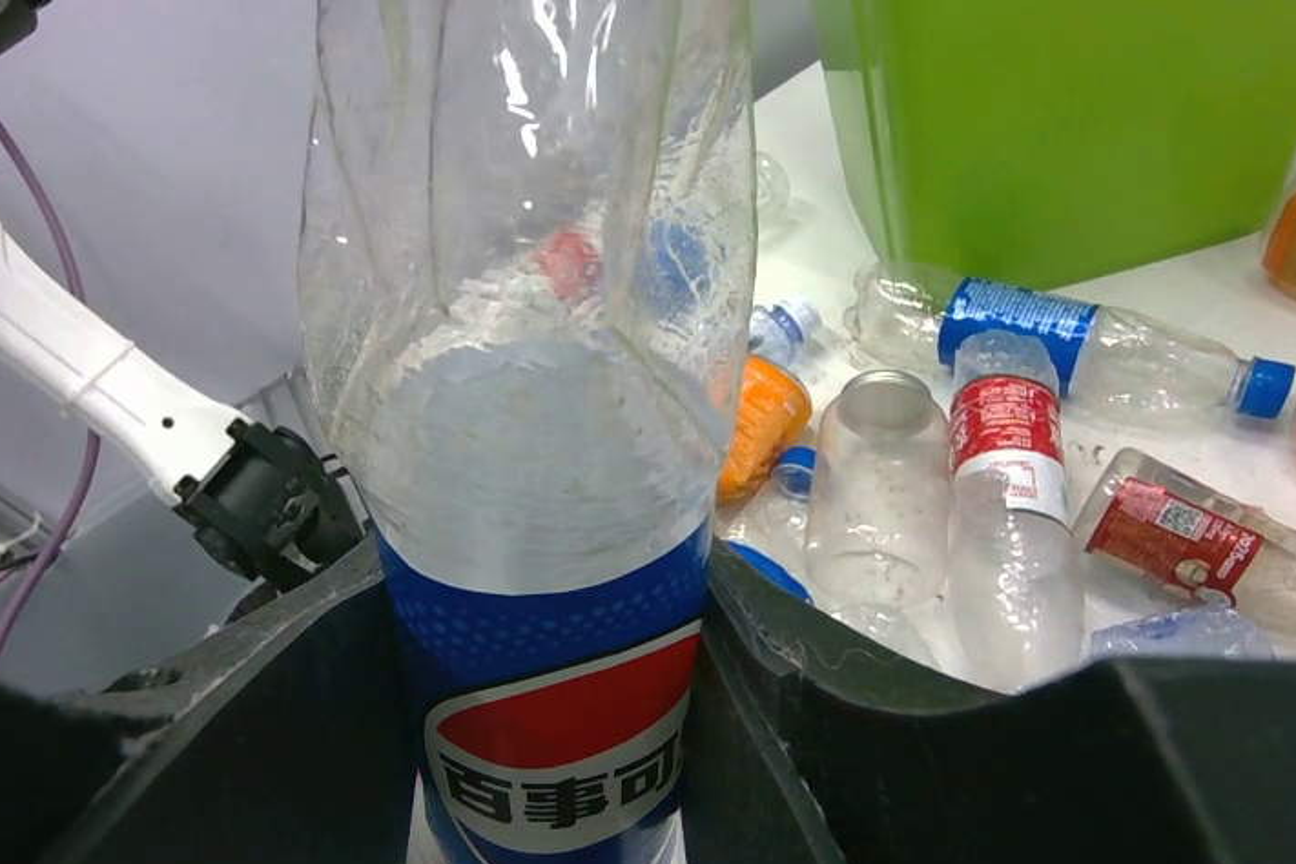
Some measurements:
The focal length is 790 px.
Question: Determine the physical width of the label at (1167, 536).
Answer: About 3.8 cm

Question: How far into the scene is the label at (1167, 536), counting from the camera?
Answer: About 35.3 cm

